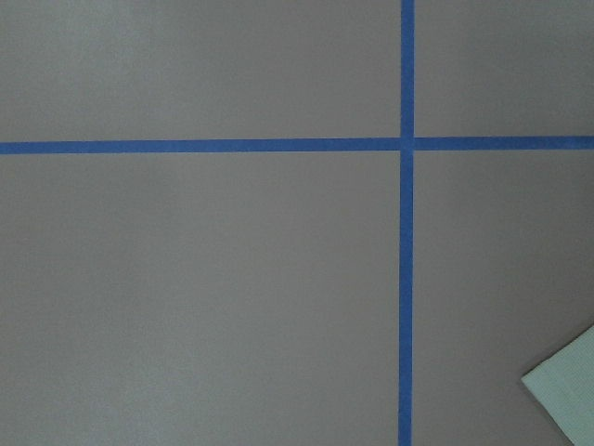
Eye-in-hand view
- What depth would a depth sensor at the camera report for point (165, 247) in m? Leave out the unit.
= 0.345
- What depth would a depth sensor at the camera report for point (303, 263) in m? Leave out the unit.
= 0.335
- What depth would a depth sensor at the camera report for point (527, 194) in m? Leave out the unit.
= 0.319
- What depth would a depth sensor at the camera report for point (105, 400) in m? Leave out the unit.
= 0.351
